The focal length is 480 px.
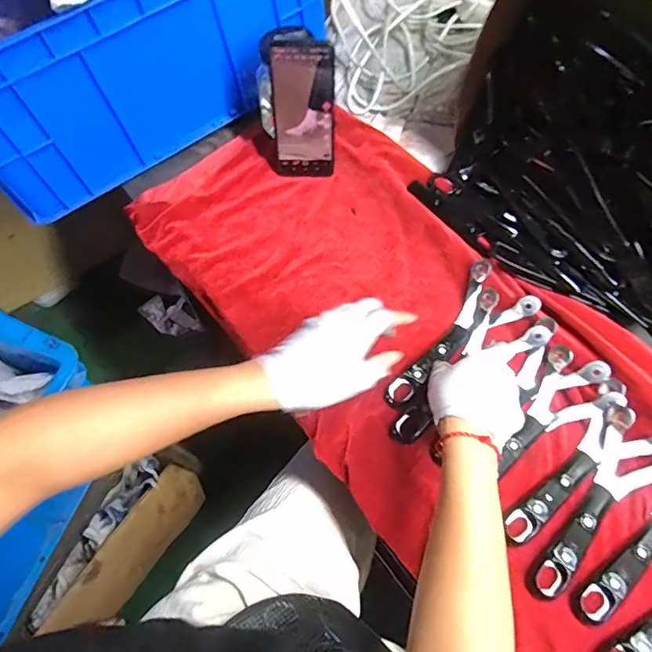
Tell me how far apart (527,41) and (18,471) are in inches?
25.53

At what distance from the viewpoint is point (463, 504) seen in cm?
36.6

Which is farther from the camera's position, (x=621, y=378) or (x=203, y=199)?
(x=203, y=199)

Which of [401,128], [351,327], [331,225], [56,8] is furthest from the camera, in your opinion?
[401,128]

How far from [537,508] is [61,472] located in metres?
0.418

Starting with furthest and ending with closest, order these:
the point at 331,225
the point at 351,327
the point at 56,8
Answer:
1. the point at 331,225
2. the point at 56,8
3. the point at 351,327

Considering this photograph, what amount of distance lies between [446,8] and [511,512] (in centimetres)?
75.2

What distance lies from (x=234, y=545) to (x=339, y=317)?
300 mm

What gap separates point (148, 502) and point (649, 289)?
76.8 centimetres

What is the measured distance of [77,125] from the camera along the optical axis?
0.582 m

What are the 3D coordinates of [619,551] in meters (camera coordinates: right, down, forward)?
(0.276, 0.212, 0.452)

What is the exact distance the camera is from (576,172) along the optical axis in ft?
1.903

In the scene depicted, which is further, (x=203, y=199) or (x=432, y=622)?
(x=203, y=199)

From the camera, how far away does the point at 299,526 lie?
54.3 centimetres

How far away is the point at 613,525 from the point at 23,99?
75.5cm

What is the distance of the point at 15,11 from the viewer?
21.58 inches

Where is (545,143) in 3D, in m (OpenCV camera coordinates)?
(0.267, -0.223, 0.585)

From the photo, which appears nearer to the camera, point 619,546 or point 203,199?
point 619,546

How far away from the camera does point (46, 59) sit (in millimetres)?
513

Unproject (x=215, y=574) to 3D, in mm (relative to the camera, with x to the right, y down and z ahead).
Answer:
(-118, 267, 516)

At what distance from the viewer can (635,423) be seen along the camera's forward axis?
1.597 ft

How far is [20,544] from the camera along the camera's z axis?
1.711 feet

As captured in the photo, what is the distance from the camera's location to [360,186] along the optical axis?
64.9 centimetres
